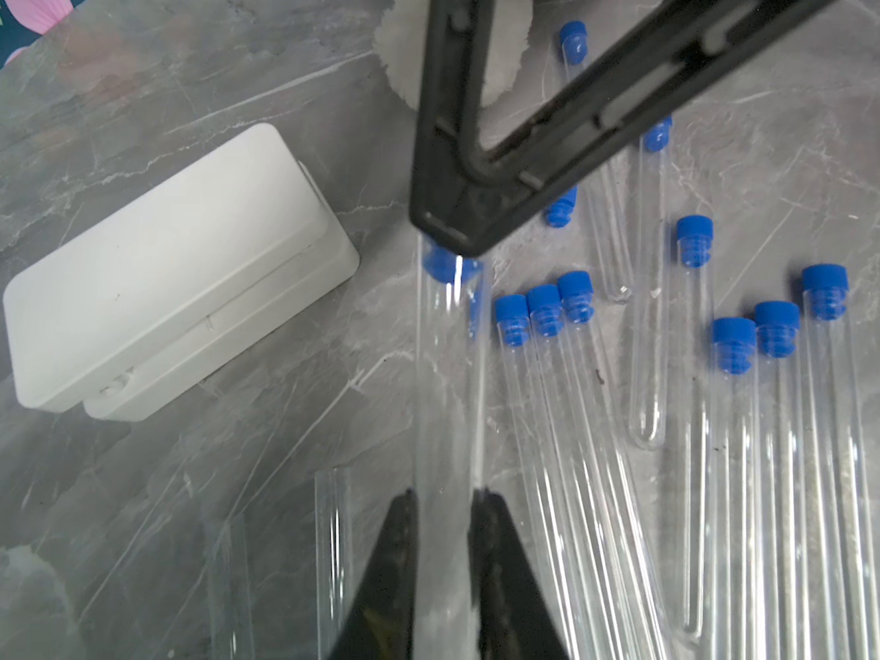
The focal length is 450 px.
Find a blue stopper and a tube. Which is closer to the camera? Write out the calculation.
Blue stopper: at (825, 277), depth ≈ 19.1 cm
Tube: at (851, 621), depth ≈ 15.8 cm
Compare the depths: 15.8 < 19.1
Closer: tube
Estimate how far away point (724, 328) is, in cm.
19.0
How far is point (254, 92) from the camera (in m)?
0.297
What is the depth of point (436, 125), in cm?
7.8
